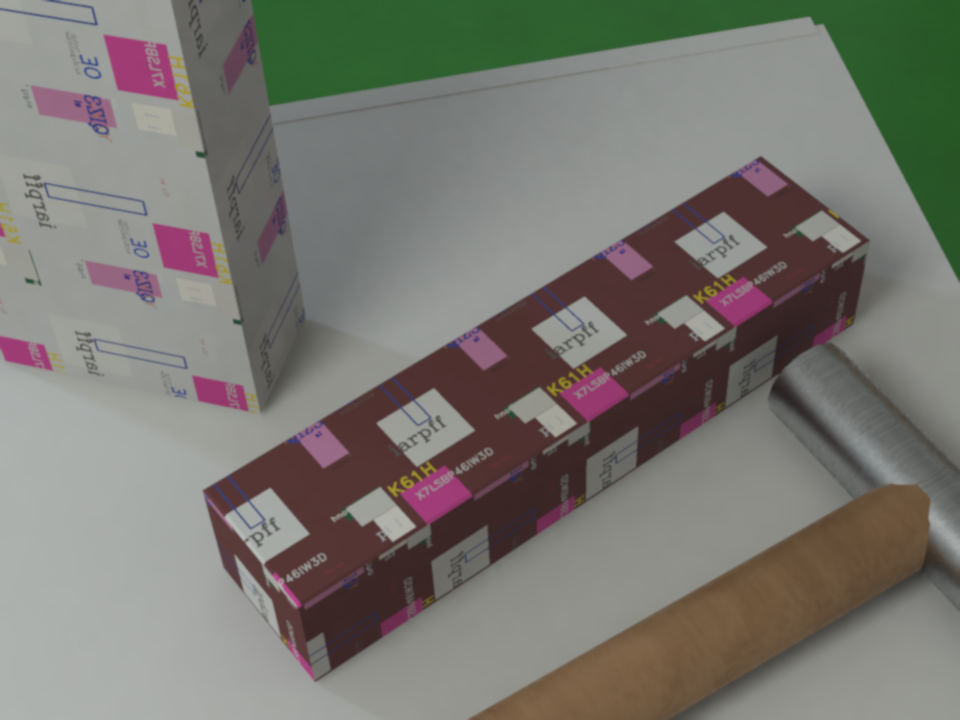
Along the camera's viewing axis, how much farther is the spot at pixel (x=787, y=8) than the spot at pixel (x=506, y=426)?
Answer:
0.756 meters.
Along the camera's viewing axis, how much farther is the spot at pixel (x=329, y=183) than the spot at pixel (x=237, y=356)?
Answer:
0.083 meters.
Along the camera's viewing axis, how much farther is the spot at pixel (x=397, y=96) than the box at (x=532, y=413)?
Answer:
0.141 meters.
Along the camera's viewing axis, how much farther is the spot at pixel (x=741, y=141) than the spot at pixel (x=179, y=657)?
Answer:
0.121 meters.
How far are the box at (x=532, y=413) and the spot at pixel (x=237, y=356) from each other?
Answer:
0.092 meters.
